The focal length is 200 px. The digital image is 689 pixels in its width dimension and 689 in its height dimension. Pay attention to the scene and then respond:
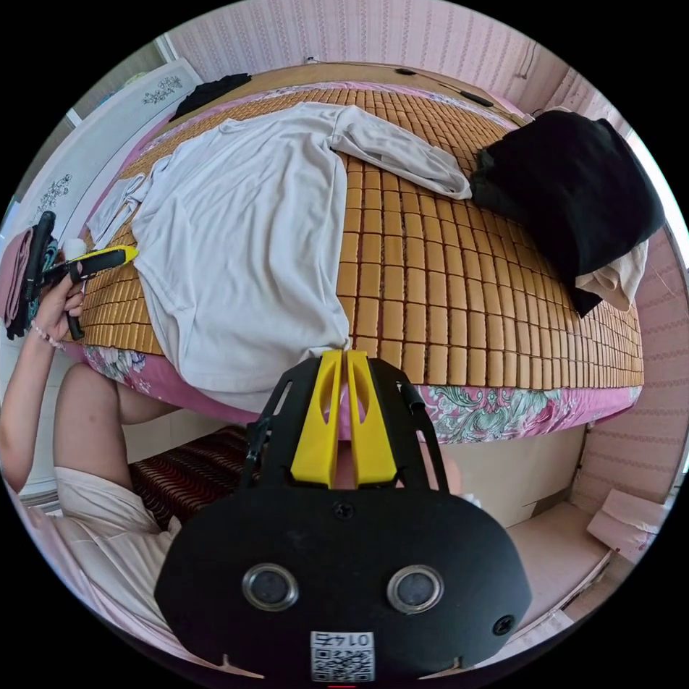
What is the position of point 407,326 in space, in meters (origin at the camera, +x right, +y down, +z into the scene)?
(0.059, -0.018, 0.186)

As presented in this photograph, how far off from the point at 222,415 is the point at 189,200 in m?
0.338

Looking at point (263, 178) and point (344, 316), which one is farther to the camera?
point (263, 178)

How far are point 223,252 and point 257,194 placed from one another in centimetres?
10.0

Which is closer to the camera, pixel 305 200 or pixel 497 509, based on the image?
pixel 305 200

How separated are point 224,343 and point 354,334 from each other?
0.130 m

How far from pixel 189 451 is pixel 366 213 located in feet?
2.023

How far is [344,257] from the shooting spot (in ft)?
0.656

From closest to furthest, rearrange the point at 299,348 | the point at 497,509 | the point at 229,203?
the point at 299,348 < the point at 229,203 < the point at 497,509

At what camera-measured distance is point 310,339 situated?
0.178 m

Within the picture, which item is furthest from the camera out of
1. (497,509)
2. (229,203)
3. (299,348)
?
(497,509)

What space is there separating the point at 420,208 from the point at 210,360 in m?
0.296

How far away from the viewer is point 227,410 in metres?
0.197

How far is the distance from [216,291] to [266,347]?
93 mm

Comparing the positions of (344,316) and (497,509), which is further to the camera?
(497,509)

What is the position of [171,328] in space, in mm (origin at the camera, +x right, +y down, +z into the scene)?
(-203, -20, 189)

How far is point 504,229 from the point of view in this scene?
204 mm

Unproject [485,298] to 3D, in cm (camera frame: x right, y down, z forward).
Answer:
(15.4, -5.2, 18.9)

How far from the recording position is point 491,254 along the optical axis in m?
0.197

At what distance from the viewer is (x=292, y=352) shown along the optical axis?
17.9cm

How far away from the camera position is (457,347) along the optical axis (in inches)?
7.15

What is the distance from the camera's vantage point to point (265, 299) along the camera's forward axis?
0.190 metres

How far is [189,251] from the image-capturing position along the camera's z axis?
0.202 m
